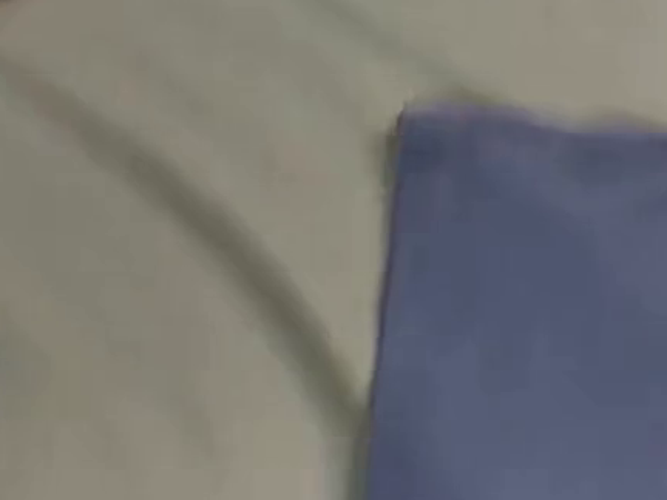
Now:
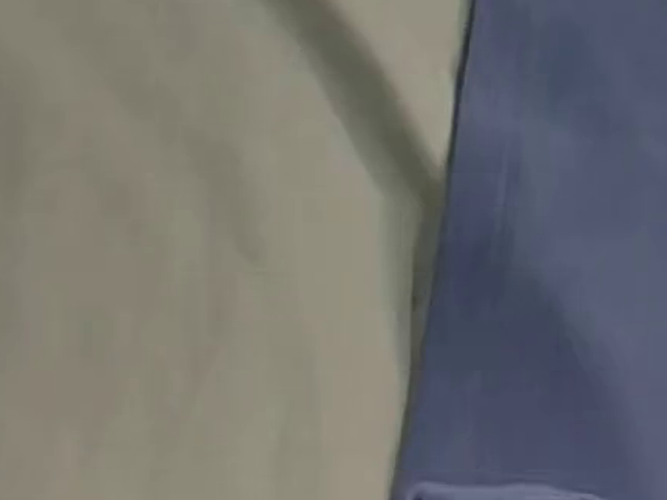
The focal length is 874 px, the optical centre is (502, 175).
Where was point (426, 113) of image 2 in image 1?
[353, 356]
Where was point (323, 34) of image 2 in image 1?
[267, 292]
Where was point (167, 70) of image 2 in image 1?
[140, 328]
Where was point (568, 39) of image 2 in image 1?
[471, 280]
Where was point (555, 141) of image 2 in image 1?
[461, 368]
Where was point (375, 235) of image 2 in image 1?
[318, 457]
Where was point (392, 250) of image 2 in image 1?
[332, 468]
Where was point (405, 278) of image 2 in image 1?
[343, 490]
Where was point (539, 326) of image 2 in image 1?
out of view
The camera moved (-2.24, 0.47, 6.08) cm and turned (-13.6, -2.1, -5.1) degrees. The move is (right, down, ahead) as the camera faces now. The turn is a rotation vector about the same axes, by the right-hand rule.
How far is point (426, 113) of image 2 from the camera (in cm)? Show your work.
In image 1: (353, 356)
Lens distortion: small
Without the rotation = (353, 356) rotated by (13.6, 2.1, 5.1) degrees = (382, 134)
Parallax in x = 382 - 426 = -44 px
Pixels from centre = 382 - 502 = -120 px
Depth = (focal length * move right - pixels from centre * move ahead) / parallax = (874 * (-2.24) - (-120) * 6.08) / (-44) = (-1957.76 - (-729.6)) / (-44) = -1228.16 / (-44) = 27.9 cm
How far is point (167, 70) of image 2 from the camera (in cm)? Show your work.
In image 1: (140, 328)
Lens distortion: too large to triangulate
Depth by eye: about 27.3 cm
